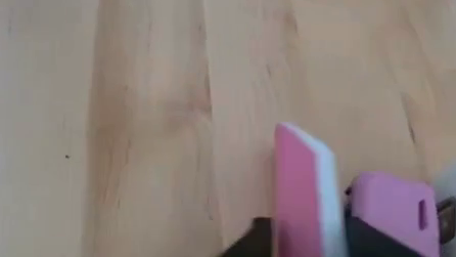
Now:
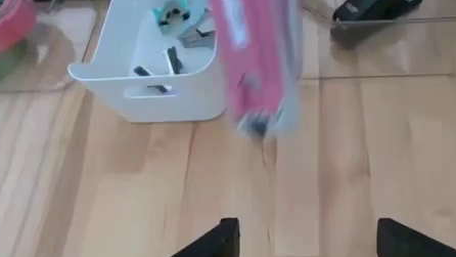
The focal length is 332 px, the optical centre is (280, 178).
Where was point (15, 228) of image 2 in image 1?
out of view
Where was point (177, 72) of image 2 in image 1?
out of view
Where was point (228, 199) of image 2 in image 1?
out of view
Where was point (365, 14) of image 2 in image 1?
out of view
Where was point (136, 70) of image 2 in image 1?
out of view
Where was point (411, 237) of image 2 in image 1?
on the gripper
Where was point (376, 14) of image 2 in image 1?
out of view
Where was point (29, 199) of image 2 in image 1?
out of view
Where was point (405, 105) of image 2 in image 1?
out of view
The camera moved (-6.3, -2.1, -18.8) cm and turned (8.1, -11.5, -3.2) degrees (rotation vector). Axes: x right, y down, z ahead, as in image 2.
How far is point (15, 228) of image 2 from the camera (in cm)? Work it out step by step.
Same point in image 1: out of view, so can't triangulate
Depth ≈ 32.7 cm
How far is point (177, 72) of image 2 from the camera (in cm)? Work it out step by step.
Same point in image 1: out of view, so can't triangulate
Depth ≈ 37.7 cm
